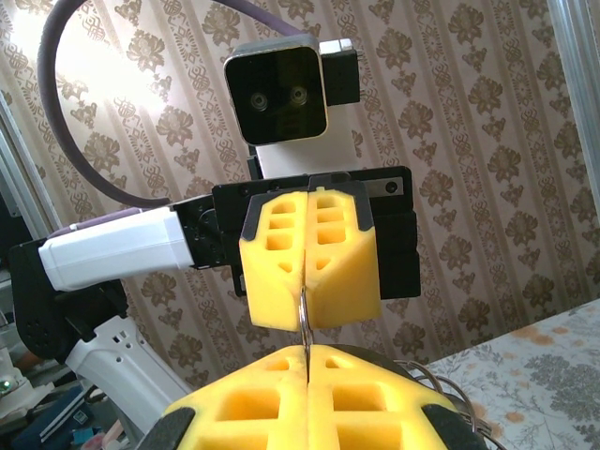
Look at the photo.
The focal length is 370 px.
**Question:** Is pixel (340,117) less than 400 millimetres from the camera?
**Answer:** Yes.

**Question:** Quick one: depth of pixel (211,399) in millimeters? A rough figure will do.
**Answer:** Pixel (211,399) appears at a camera distance of 66 millimetres.

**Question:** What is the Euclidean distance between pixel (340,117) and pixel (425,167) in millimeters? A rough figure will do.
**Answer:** The vector from pixel (340,117) to pixel (425,167) has a length of 556 millimetres.

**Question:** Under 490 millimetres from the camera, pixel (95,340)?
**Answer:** Yes.

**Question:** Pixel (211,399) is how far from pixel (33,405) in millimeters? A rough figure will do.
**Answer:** Pixel (33,405) and pixel (211,399) are 1343 millimetres apart.

